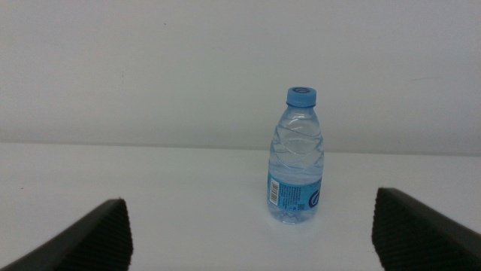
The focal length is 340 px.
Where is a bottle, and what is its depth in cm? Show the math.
Location: (296, 159)
Edge pixels: (291, 224), (302, 87)
Apparent size = √((302 - 291)² + (224 - 87)²) = 137 px
True size ≈ 16.1 cm
Distance = focal length × true size / apparent size = 340 × 16.1 / 137 = 40.0 cm
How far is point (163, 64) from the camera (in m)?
0.610
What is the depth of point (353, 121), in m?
0.642
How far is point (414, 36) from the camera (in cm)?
57.2
